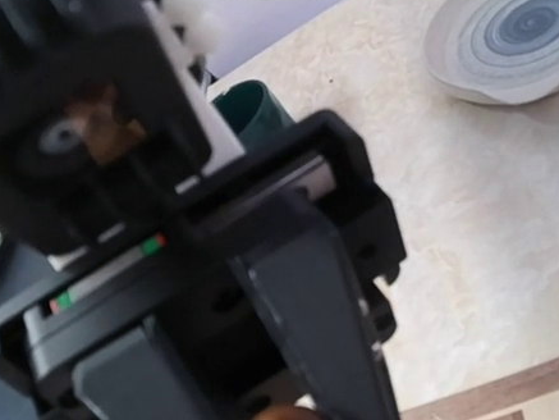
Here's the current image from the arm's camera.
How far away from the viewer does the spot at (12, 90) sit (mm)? About 75 mm from the camera.
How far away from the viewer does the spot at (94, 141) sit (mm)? About 97 mm from the camera.
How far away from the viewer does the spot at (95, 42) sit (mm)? About 77 mm from the camera.
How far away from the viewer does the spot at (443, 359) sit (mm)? About 366 mm from the camera.
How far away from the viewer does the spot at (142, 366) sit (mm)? About 127 mm from the camera.
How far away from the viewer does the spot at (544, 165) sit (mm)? About 409 mm from the camera.
